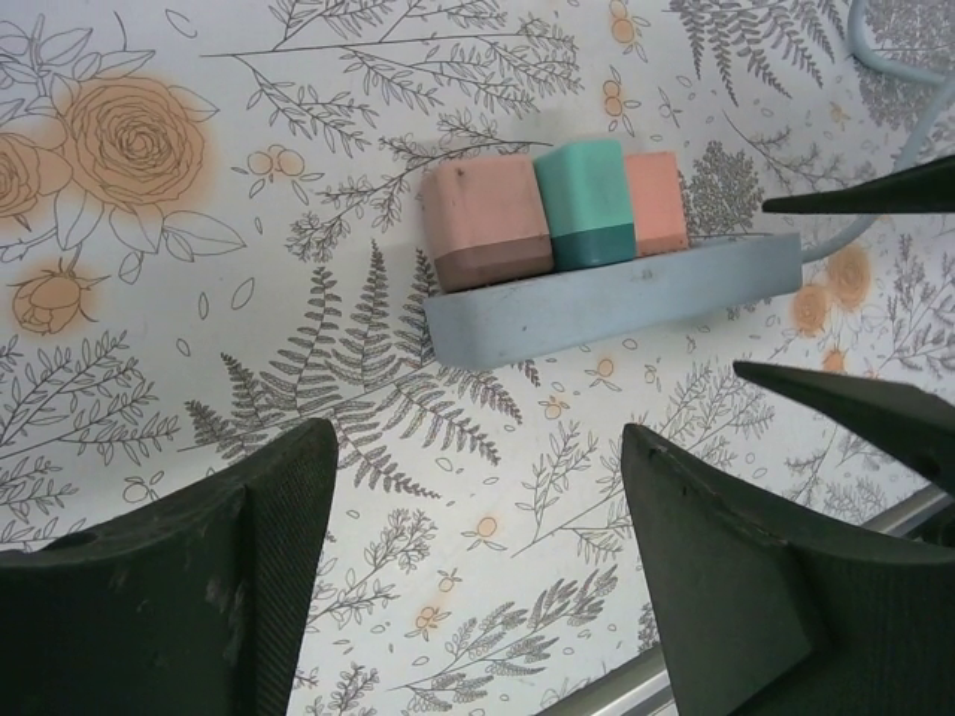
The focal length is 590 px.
Was the camera aimed too far left to have the salmon plug at (x=655, y=202) centred? yes
In a horizontally flipped copy of this image, which side of the brownish-pink plug at (x=485, y=224) would the salmon plug at (x=655, y=202) be on, right or left? left
